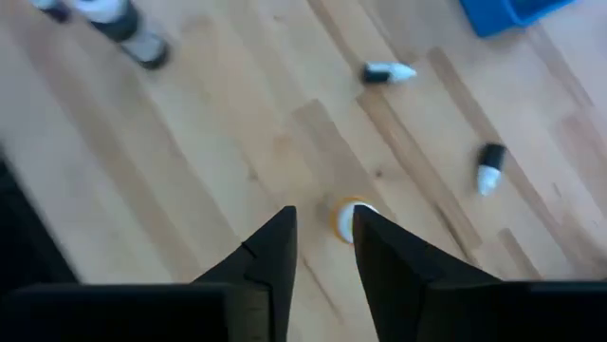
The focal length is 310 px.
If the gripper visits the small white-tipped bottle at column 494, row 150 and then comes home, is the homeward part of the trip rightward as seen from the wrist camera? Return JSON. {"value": "no"}
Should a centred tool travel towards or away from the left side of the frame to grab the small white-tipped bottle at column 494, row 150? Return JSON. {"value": "away from"}
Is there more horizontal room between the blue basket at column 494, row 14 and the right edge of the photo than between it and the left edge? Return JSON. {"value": "no"}
